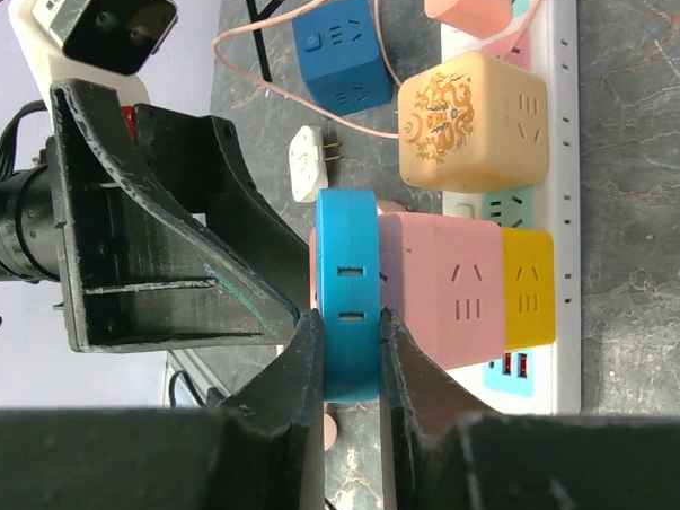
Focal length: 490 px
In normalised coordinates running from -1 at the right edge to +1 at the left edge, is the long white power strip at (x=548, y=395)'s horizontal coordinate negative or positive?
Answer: negative
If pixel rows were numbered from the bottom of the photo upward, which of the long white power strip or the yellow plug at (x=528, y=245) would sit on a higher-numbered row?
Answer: the yellow plug
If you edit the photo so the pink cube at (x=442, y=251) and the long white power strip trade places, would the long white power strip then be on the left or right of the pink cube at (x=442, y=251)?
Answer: left
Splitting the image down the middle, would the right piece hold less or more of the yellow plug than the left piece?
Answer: more
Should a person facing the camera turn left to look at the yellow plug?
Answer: yes
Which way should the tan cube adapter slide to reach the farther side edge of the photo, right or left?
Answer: left
